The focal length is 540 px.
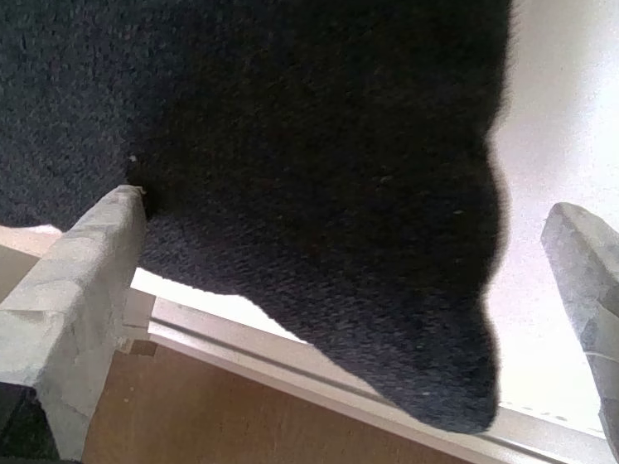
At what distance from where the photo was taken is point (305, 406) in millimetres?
778

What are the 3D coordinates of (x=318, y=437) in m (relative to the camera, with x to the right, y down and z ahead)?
(0.013, 0.294, 0.759)

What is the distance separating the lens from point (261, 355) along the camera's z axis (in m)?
0.779

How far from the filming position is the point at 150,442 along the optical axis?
91.2cm

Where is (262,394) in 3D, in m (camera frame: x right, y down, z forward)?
(-0.073, 0.249, 0.814)

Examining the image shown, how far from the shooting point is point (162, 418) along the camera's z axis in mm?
903

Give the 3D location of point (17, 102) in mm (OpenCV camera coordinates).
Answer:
(-99, -44, 178)

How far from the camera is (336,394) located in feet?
2.330

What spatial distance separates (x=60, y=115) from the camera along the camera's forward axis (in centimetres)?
17.0

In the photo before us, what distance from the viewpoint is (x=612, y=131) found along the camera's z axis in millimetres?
170

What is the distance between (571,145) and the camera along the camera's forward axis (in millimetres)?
176

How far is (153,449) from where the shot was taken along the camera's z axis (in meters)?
0.905

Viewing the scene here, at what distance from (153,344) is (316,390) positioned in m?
0.337
